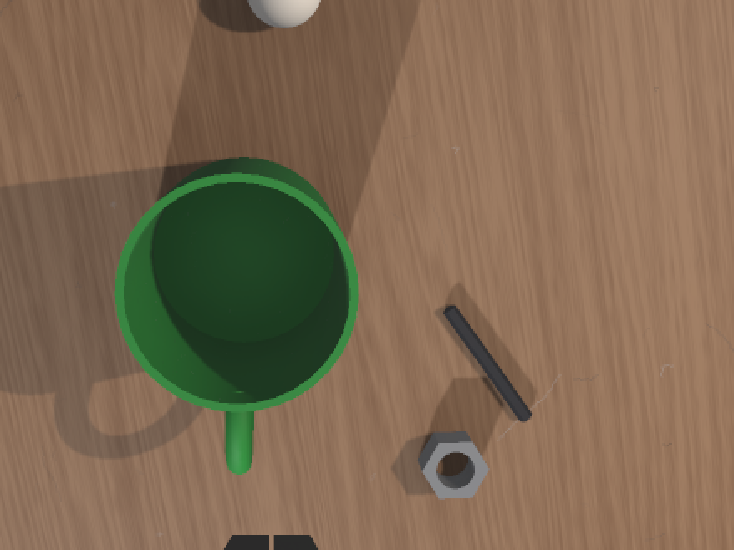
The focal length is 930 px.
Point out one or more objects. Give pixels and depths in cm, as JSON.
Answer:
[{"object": "nut", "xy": [462, 480], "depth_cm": 42.4}, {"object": "mug", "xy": [238, 293], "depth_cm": 40.1}]

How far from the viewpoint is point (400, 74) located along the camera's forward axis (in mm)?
395

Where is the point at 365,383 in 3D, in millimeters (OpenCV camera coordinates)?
(-1, 48, 419)

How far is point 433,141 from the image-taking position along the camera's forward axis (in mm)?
401

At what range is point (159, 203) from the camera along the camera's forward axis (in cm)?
30.8

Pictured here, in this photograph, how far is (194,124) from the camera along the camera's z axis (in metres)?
0.39

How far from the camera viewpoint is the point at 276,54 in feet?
1.27

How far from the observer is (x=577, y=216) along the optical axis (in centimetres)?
41.4

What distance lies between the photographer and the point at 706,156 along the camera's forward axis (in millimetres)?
415

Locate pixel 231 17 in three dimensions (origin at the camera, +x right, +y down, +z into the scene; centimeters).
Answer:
(-5.7, -10.8, 38.3)

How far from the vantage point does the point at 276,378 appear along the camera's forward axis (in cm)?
34.6
